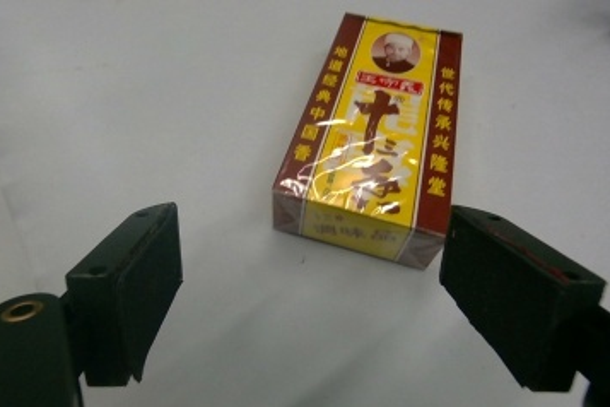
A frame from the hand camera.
How wide do my fingers need to spread to hold the box? Use millimeters.
58
